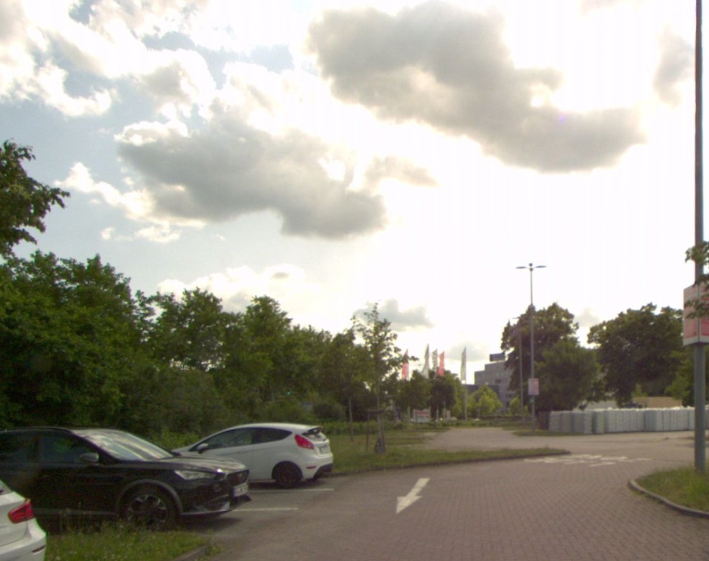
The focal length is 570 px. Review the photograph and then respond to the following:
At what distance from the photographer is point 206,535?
8617 mm

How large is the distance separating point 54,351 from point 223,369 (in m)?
31.2

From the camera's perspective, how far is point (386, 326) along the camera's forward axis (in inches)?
732

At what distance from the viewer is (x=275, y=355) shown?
60339mm

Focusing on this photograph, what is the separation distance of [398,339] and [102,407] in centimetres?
913

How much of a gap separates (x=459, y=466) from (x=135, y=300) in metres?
28.7

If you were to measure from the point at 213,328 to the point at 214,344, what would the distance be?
1.66 metres

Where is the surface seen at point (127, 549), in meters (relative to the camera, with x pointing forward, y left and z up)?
(7.29, 2.70, -3.27)

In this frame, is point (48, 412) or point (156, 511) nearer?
point (156, 511)

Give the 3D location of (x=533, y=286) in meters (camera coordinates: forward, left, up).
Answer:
(42.19, -13.46, -0.22)

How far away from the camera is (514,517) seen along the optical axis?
818 centimetres

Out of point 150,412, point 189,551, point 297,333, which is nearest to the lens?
point 189,551

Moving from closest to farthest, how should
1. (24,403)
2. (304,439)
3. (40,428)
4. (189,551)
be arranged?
(189,551) < (304,439) < (40,428) < (24,403)

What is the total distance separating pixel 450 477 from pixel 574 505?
5.54 metres

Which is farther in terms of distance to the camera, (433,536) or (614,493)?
(614,493)

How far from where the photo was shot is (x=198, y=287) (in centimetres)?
5301

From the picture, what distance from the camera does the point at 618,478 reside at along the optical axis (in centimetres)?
1208

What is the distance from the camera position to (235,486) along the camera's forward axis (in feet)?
28.6

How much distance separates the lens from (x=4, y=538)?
4.77m

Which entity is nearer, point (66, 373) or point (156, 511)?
point (156, 511)

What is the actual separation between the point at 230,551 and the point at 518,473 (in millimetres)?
8912

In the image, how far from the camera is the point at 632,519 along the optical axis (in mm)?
7389

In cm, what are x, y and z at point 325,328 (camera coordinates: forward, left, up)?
(7826, 311, -634)
